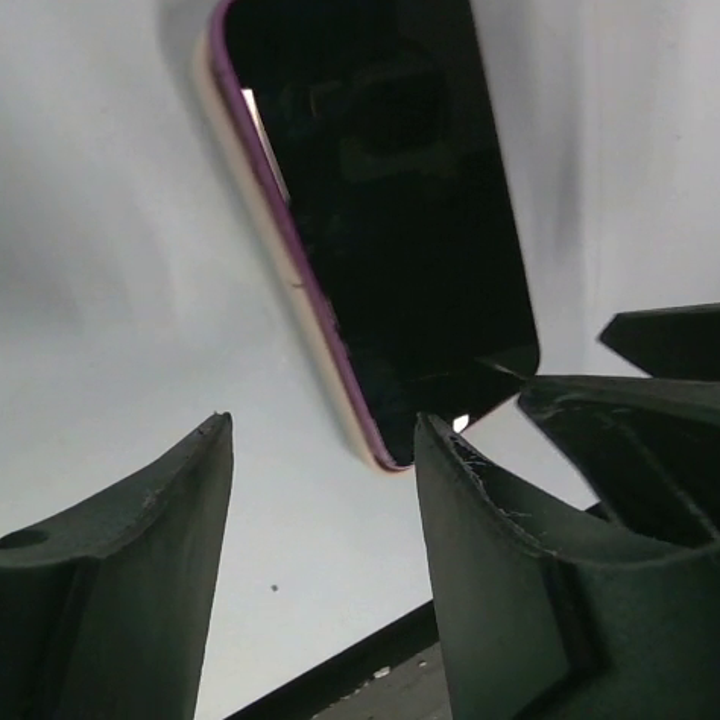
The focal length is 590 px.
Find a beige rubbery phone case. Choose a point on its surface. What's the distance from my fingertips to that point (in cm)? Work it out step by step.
Where the fingertips would meet: pixel (321, 423), depth: about 14.9 cm
Beige rubbery phone case: pixel (214, 111), depth: about 15.5 cm
Ahead = object depth - fingertip depth = 15.5 - 14.9 = 0.6 cm
Right of the fingertips: about -2.8 cm
Down from the fingertips: about -8.1 cm
Straight-line distance = sqrt(ahead^2 + right^2 + down^2) = sqrt(0.6^2 + (-2.8)^2 + (-8.1)^2) = 8.6 cm
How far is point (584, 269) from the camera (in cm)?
23.2
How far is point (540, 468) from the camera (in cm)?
25.6
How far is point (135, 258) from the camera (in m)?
0.156
